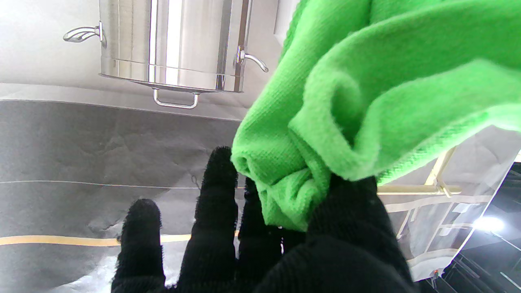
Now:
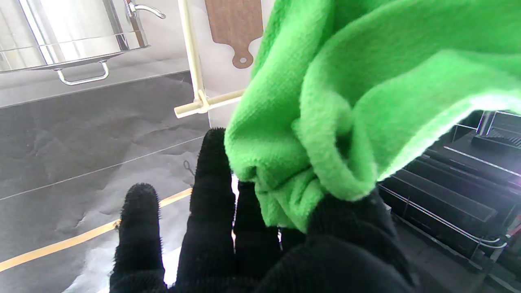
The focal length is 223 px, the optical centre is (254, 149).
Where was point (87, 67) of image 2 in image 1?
[180, 94]
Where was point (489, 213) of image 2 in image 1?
out of view
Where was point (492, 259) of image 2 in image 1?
out of view
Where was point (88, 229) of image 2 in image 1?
[114, 236]
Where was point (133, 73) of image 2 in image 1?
[216, 112]
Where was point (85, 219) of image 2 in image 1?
[115, 227]
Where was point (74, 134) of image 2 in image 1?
[142, 148]
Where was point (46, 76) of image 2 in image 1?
[143, 91]
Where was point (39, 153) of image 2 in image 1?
[106, 153]
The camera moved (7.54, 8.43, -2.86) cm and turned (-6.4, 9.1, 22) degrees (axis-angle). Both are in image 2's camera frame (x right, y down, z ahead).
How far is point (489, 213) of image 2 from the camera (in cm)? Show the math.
Match in image 1: out of view, so can't triangulate
Estimated depth ≈ 224.8 cm
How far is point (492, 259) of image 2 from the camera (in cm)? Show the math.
Match in image 1: out of view, so can't triangulate
Estimated depth ≈ 222.4 cm
